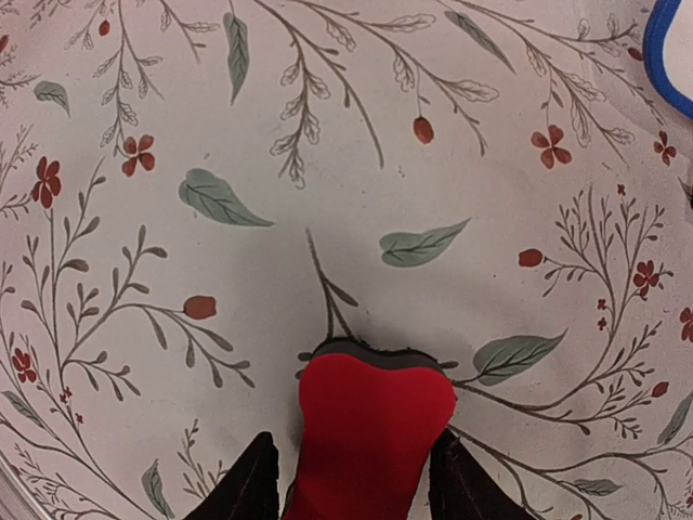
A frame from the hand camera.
What's the distance from my viewpoint to the red eraser @ (374, 424) in centimeters? Roughly is fine.
Answer: It's about 8 cm away.
What's the z-distance of the point at (331, 365) from the camera in centimeters? Roughly is fine.
Answer: Around 8 cm.
distance from camera to the point at (50, 121) in centimeters? Roughly is fine.
Answer: The depth is 11 cm.
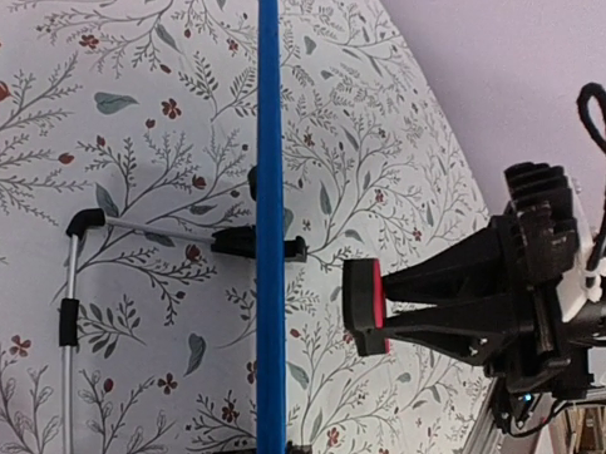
What's the distance from my viewpoint to the point at (166, 452) in centimeters? Roughly is fine.
Answer: It's about 22 cm away.
What's the z-distance of the point at (323, 356) from the camera in centimeters? Roughly is fine.
Answer: Around 33 cm.
distance from camera to the point at (530, 47) in centimeters? Roughly is fine.
Answer: The depth is 58 cm.
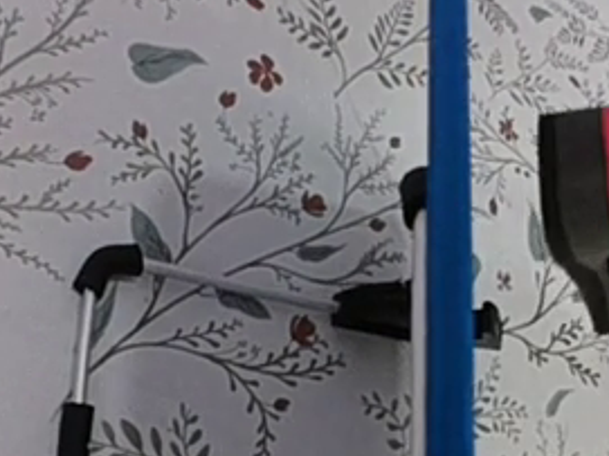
What's the distance from my viewpoint to the point at (275, 171) in centimeters? Roughly is fine.
Answer: It's about 31 cm away.
What's the z-distance of the eraser @ (596, 221) from the camera in centimeters? Roughly is fine.
Answer: Around 16 cm.
distance from camera to the point at (28, 225) in centimeters? Roughly is fine.
Answer: The depth is 25 cm.
